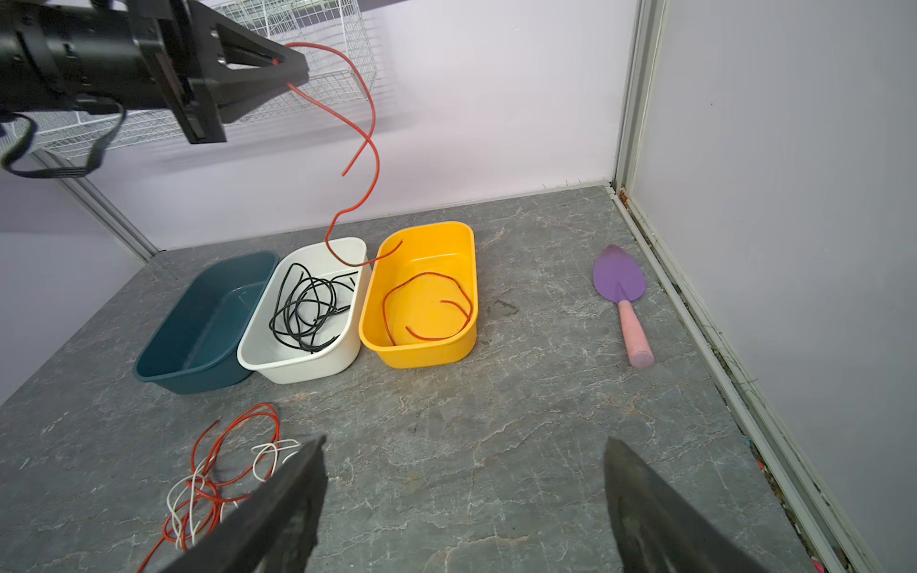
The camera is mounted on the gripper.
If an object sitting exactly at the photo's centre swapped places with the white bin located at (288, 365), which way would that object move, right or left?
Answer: left
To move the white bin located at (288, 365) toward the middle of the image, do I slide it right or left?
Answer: right
